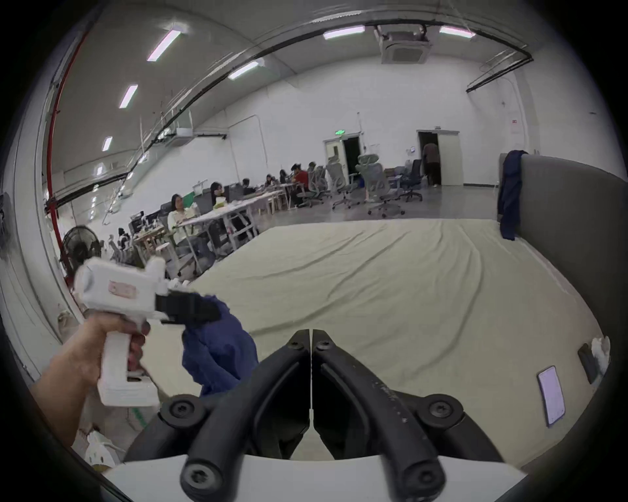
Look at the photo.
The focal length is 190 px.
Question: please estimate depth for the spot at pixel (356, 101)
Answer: Roughly 522.9 cm.

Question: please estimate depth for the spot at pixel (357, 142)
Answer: Roughly 596.5 cm.

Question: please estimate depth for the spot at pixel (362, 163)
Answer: Roughly 269.6 cm.

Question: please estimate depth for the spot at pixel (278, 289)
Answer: Roughly 74.7 cm.

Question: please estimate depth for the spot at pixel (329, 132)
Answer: Roughly 611.2 cm.

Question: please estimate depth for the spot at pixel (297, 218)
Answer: Roughly 409.5 cm.

